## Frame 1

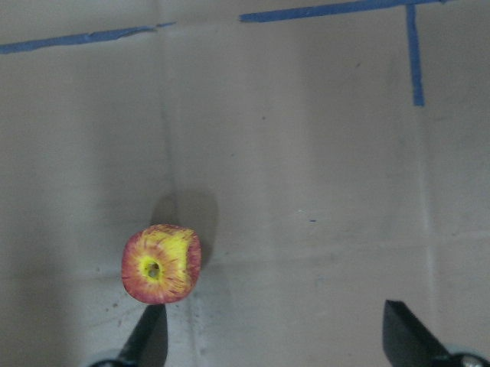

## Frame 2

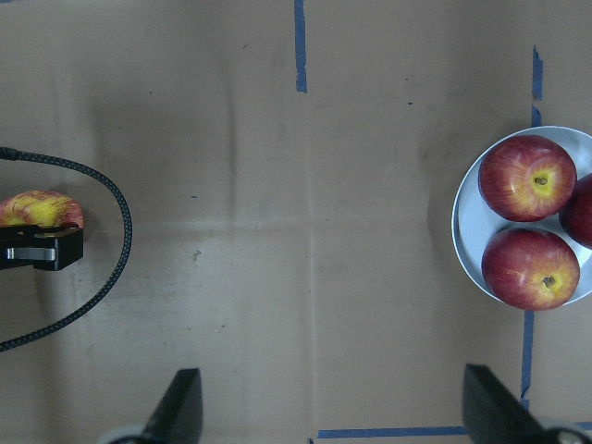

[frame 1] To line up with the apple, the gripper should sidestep left.
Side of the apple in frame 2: right.
